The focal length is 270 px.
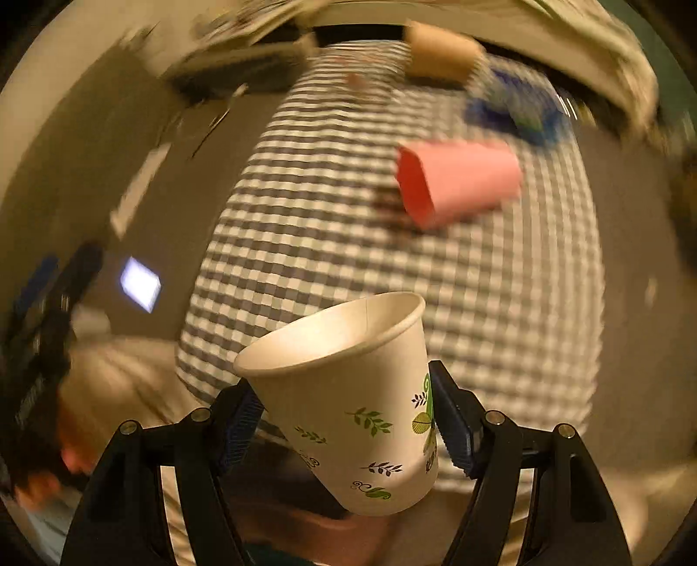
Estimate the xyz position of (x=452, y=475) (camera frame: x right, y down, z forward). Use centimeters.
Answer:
(8.1, 14.3, 16.2)

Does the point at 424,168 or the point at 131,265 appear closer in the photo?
the point at 424,168

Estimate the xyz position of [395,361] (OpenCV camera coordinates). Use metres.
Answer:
(0.013, 0.019, 0.072)

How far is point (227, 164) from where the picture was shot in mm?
554

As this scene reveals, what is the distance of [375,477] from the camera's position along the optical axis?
0.081 meters

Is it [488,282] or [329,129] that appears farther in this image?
[329,129]

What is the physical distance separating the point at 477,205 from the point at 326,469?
0.196 metres

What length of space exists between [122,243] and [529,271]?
2.901ft

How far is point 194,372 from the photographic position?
21.5 cm

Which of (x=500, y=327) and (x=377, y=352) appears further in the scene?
(x=500, y=327)

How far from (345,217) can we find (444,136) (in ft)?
0.475

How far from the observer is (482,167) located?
0.164m

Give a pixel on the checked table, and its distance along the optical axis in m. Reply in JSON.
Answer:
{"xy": [348, 217], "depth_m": 0.228}

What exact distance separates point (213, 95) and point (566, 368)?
3.580 feet

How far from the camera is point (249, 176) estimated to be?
0.258 metres

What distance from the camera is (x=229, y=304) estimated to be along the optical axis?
0.225 metres

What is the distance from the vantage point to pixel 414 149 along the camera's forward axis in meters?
0.164

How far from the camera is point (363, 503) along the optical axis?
88 mm
